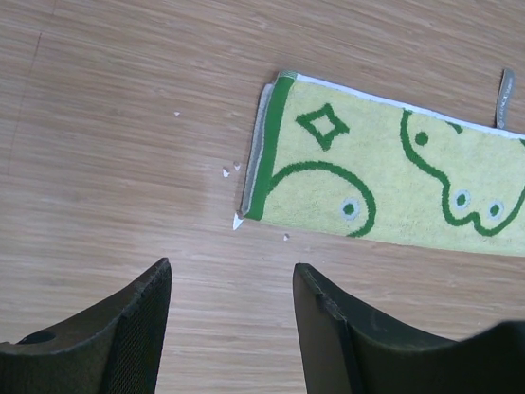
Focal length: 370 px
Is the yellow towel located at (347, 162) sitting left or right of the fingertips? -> Right.
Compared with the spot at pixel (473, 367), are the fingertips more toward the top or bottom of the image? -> Top.
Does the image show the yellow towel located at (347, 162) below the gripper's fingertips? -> No.
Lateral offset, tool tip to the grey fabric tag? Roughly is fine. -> Right by 26 centimeters.
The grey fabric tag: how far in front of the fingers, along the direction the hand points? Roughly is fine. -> 24 centimeters.
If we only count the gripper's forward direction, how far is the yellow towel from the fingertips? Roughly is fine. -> 16 centimeters.
